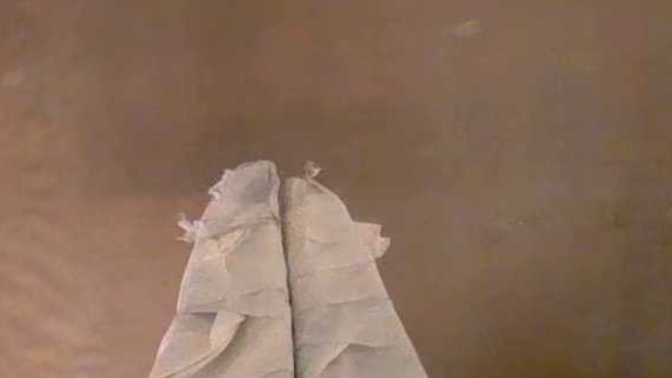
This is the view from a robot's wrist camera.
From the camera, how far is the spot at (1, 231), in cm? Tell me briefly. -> The distance from the camera to the spot at (1, 231) is 55.2 cm.
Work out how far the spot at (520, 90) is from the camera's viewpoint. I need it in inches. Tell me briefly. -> The z-distance from the camera to the spot at (520, 90) is 24.8 in.
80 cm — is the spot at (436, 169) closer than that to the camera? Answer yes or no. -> Yes.
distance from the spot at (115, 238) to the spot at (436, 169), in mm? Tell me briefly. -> The distance of the spot at (115, 238) from the spot at (436, 169) is about 255 mm.
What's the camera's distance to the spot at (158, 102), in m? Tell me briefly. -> From the viewpoint of this photo, the spot at (158, 102) is 0.575 m away.
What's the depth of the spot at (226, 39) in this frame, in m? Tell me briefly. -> From where the picture was taken, the spot at (226, 39) is about 0.585 m away.
